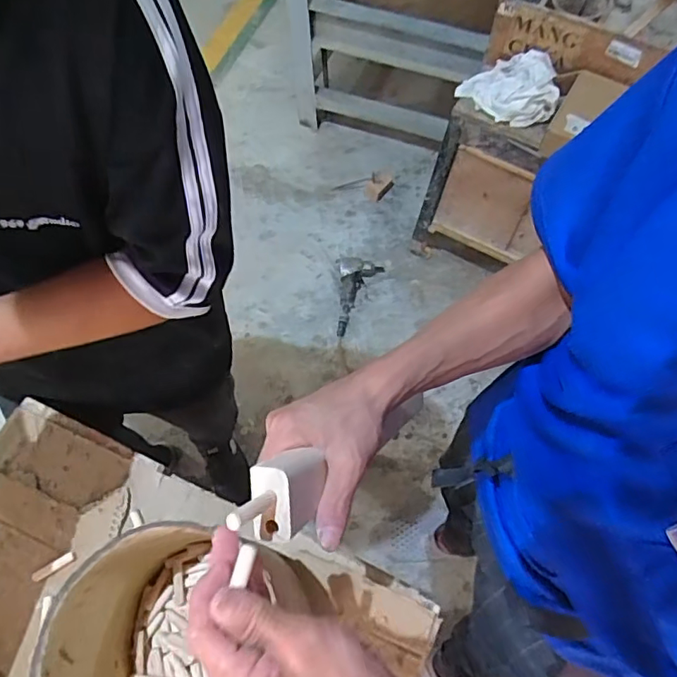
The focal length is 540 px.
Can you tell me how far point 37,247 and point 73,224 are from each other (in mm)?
42

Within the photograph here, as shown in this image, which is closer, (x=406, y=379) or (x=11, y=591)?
(x=406, y=379)

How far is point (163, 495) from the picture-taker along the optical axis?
0.680 metres

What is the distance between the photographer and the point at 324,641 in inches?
11.78

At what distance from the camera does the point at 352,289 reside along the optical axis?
1.628 m

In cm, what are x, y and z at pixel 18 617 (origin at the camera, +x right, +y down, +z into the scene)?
(-36.4, 31.7, 61.8)

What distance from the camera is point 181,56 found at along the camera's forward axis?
1.205ft

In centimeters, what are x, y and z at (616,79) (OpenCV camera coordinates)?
(55.8, -52.0, 109.0)

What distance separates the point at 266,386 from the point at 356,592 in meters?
0.931

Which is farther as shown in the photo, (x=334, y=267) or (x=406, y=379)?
(x=334, y=267)

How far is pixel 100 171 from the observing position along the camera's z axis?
419mm

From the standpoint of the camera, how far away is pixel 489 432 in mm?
601

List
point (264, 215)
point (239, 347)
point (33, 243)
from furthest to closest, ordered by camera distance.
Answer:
point (264, 215), point (239, 347), point (33, 243)

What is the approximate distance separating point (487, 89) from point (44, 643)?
4.031ft

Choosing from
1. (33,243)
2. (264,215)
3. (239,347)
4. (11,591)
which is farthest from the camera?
(264,215)

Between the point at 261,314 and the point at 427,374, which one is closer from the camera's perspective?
the point at 427,374

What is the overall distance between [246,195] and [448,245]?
0.676m

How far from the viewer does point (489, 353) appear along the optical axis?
18.51 inches

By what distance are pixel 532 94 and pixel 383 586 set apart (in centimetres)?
101.5

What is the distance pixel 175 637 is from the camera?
1.954ft

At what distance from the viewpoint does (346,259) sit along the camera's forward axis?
1.661m

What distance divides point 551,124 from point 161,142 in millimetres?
950

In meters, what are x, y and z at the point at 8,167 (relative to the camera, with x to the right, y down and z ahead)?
(-0.240, -0.125, 0.396)
